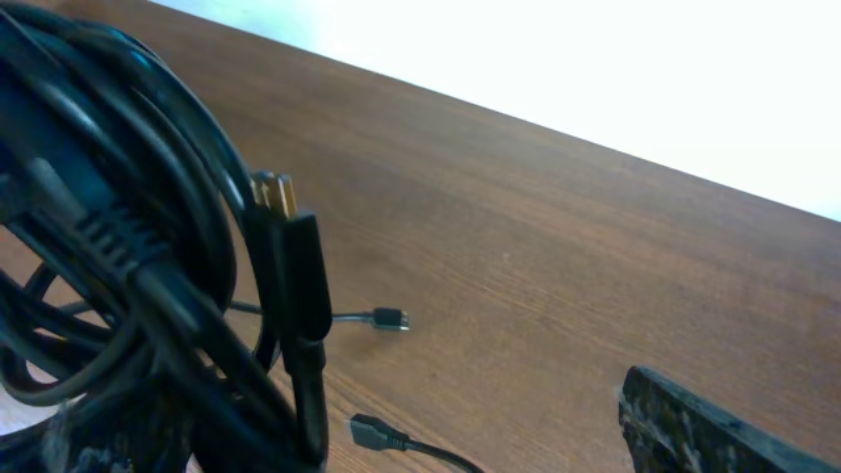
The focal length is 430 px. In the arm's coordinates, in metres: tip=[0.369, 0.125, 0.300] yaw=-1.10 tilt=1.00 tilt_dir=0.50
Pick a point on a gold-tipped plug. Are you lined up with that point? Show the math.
Gold-tipped plug: pixel (273, 196)
Spot straight below the gripper: below the image
Offset right in the image: about -0.028 m
Offset up in the image: about 0.033 m
Image right, in the arm's axes = (cos(yaw), sin(yaw)) = (cos(-1.10), sin(-1.10)) = (0.454, -0.891)
Image up, in the arm's axes = (-sin(yaw), cos(yaw)) = (0.891, 0.454)
Move = offset right * image right + offset up * image up = -0.028 * (0.454, -0.891) + 0.033 * (0.891, 0.454) = (0.017, 0.040) m
Target = tip + move = (0.369, 0.125) + (0.017, 0.040) = (0.386, 0.165) m
Length of the move = sqrt(0.017^2 + 0.040^2) = 0.043 m
Lined up (within 0.02 m)? 0.043 >= 0.02, so no
